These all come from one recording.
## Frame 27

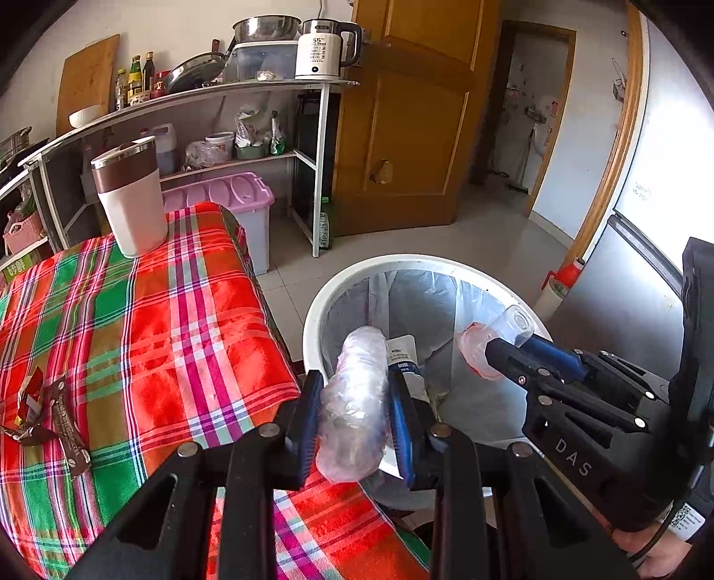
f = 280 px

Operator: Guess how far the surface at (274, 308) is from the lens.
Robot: 92.1 cm
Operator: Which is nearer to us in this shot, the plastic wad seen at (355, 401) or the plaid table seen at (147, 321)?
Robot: the plastic wad
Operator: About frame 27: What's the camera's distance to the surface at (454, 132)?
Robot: 110.5 cm
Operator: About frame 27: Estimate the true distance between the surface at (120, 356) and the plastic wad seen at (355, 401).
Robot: 20.3 cm
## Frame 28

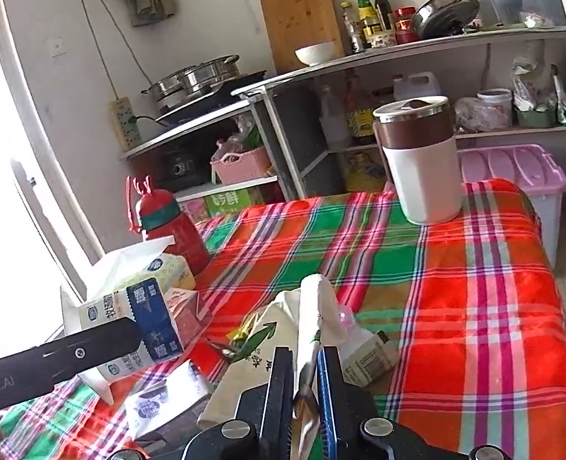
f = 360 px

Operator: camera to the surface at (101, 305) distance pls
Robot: 17.8 cm
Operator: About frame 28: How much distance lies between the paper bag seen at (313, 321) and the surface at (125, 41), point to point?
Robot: 173.4 cm
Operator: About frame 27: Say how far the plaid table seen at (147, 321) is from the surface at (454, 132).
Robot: 144.4 cm
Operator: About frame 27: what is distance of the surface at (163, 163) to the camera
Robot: 78.4 cm
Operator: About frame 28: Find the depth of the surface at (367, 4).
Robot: 108.9 cm
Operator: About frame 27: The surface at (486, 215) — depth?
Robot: 184.5 cm
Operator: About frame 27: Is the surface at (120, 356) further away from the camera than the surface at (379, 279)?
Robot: no
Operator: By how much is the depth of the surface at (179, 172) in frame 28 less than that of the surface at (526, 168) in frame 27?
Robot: 121.6 cm
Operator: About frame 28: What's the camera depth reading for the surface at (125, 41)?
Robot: 139.1 cm
